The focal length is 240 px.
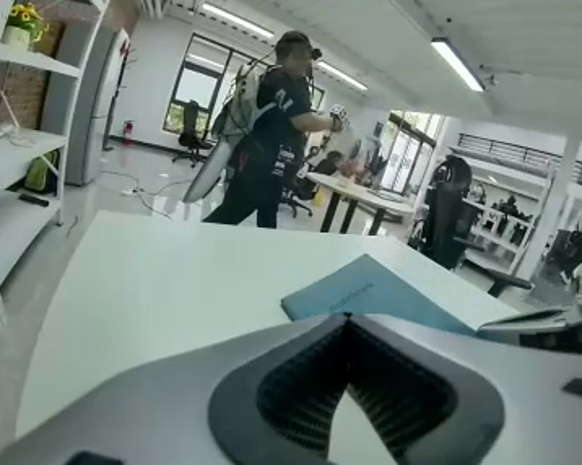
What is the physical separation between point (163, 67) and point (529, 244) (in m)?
7.122

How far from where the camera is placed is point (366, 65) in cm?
369.1

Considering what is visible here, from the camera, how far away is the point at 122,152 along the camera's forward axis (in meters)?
3.895

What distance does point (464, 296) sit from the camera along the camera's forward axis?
1.562 ft

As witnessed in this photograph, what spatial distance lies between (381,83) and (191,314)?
500.6 centimetres

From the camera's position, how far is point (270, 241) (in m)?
0.516

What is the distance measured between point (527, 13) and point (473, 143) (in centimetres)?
314.2

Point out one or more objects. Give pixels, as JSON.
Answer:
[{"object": "notebook", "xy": [366, 293]}]

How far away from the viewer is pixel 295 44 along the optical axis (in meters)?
1.190

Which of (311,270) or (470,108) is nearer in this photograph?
(311,270)

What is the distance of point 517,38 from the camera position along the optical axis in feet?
4.391

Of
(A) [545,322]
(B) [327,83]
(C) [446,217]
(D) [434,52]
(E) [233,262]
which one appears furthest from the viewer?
(B) [327,83]

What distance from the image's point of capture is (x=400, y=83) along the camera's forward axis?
4.024 meters

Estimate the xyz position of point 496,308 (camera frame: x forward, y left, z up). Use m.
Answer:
(0.446, -0.465, -0.197)

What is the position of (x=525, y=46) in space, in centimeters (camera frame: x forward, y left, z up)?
(136.7, -238.6, 192.1)

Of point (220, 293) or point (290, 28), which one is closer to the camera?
point (220, 293)

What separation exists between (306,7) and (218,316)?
395.6 cm

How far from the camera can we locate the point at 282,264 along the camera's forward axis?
1.441 ft
